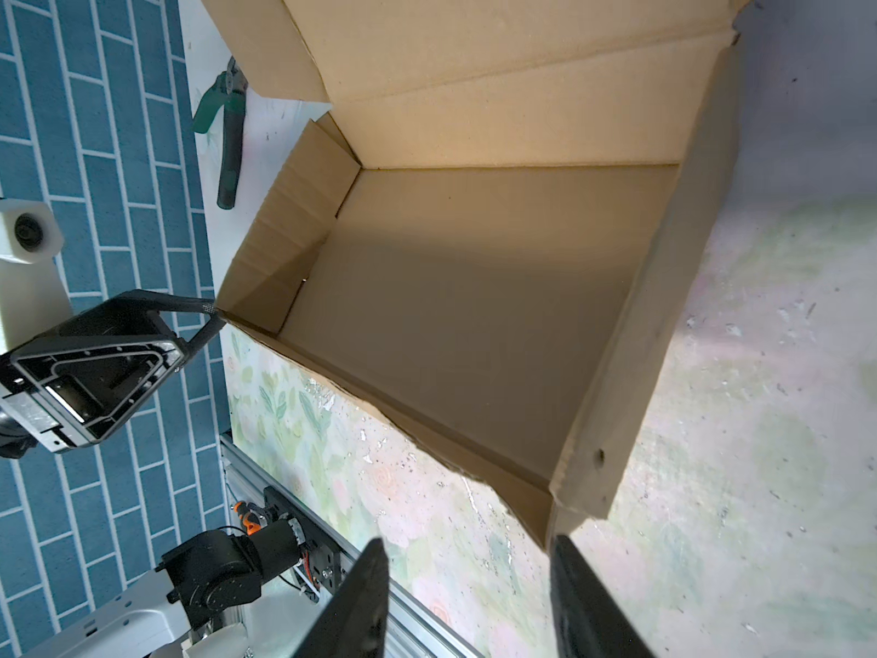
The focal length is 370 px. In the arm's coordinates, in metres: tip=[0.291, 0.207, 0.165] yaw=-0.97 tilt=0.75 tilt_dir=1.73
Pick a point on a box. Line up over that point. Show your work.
Box: at (467, 261)
Going straight down, the gripper lands at: (638, 398)
Offset right in the image: about -0.085 m
Offset up in the image: about 0.073 m
Image right, in the arm's axes = (cos(yaw), sin(yaw)) = (cos(-0.97), sin(-0.97)) = (0.565, -0.825)
Image up, in the arm's axes = (-sin(yaw), cos(yaw)) = (0.825, 0.565)
Move = offset right * image right + offset up * image up = -0.085 * (0.565, -0.825) + 0.073 * (0.825, 0.565) = (0.012, 0.111) m
New position = tip + move = (0.291, 0.207) + (0.012, 0.111) = (0.303, 0.318) m
Length of the move = sqrt(0.012^2 + 0.111^2) = 0.112 m
Lined up already (within 0.02 m)? 0.112 >= 0.02, so no
